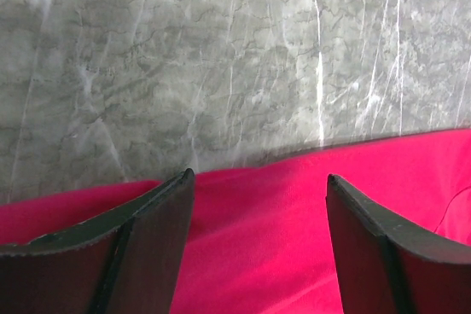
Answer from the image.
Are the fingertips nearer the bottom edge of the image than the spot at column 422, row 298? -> No.
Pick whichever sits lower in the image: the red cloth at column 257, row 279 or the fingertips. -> The red cloth at column 257, row 279 is lower in the image.
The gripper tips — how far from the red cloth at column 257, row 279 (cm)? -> Close to 7.2 centimetres.
